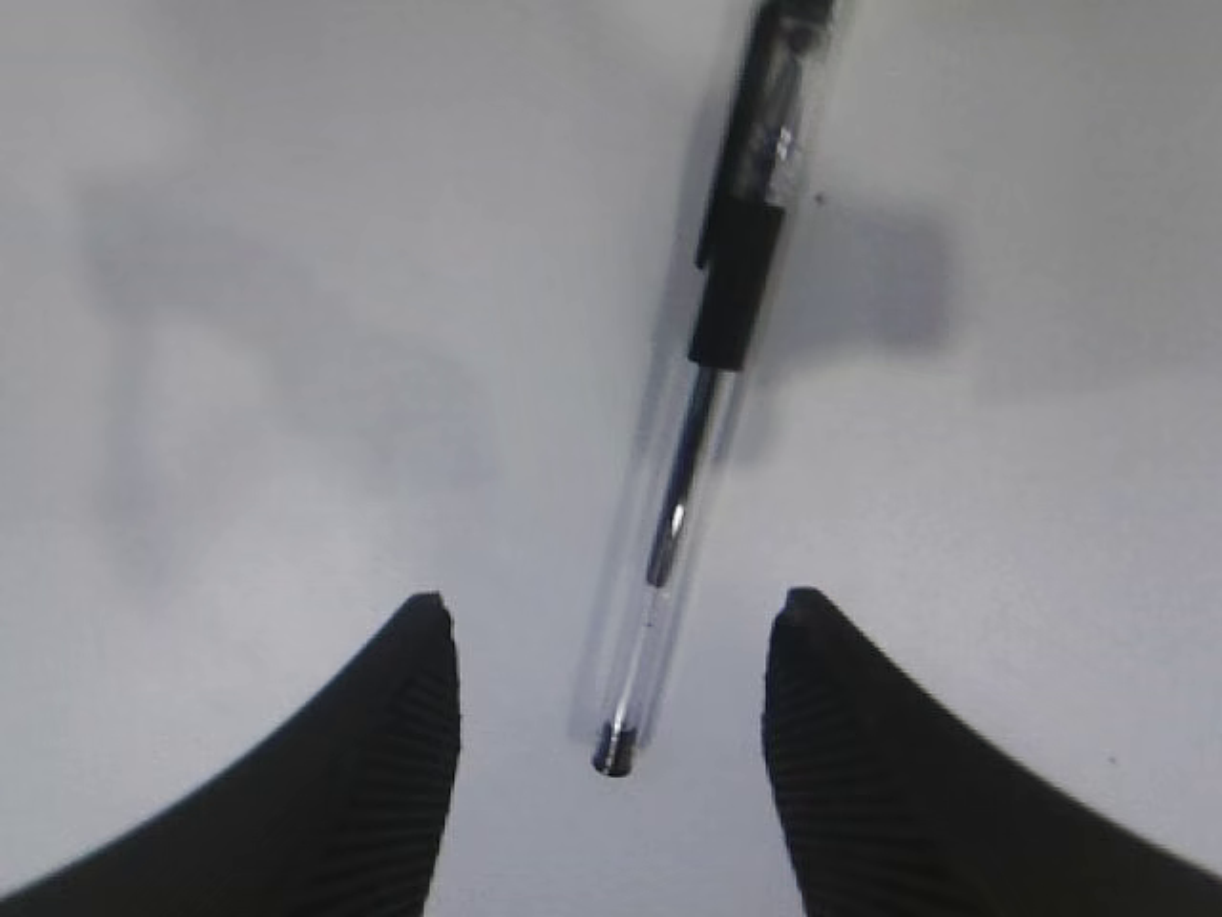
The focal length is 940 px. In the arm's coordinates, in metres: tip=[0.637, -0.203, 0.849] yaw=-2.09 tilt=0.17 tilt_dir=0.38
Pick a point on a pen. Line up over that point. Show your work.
Pen: at (757, 186)
Going straight down, the gripper lands at: (641, 457)
Gap right in the picture ≈ 0.019 m
Gap up in the picture ≈ 0.050 m
Picture right, in the arm's axes = (cos(yaw), sin(yaw)) = (cos(-2.09), sin(-2.09)) = (-0.496, -0.868)
Picture up, in the arm's axes = (-sin(yaw), cos(yaw)) = (0.868, -0.496)
Move = gap right × picture right + gap up × picture up = 0.019 × (-0.496, -0.868) + 0.050 × (0.868, -0.496) = (0.034, -0.041) m
Target = tip + move = (0.637, -0.203) + (0.034, -0.041) = (0.671, -0.244) m
Distance to move = √(0.034² + (-0.041)²) = 0.053 m
Lined up already (within 0.02 m)? 0.053 ≥ 0.02, so no
